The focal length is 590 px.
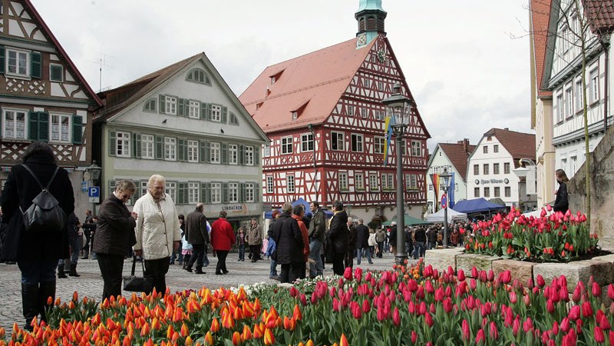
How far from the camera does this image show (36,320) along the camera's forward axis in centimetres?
434

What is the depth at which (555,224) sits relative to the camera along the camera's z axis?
6328 millimetres

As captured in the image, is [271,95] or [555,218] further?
[271,95]

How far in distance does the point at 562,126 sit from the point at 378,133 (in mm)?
22019

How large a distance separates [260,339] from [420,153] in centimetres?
4652

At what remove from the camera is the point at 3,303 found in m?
8.34

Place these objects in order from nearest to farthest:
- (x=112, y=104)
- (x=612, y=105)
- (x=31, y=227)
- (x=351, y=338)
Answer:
(x=351, y=338) < (x=31, y=227) < (x=612, y=105) < (x=112, y=104)

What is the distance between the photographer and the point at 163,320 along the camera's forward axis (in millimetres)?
4023

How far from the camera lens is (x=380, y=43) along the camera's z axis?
44.4m

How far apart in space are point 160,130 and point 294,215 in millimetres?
22528

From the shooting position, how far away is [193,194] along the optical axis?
33.0 m

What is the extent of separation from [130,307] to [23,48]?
23701 millimetres

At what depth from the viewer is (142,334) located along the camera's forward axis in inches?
143

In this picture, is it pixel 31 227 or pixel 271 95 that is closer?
pixel 31 227

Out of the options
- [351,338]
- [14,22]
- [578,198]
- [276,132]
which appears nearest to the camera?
[351,338]

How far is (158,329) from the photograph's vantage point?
3797 mm

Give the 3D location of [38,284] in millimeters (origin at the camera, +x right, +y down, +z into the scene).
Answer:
(-2666, 1102, 5820)

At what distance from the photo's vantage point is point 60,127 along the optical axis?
86.4 ft

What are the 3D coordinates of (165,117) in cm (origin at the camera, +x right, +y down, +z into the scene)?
(-761, -299, 3147)

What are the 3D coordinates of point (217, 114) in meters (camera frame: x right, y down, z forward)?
(-5.26, -3.46, 34.47)

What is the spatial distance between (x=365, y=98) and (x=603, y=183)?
36.0m

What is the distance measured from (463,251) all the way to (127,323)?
4496 mm

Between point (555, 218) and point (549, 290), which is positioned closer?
point (549, 290)
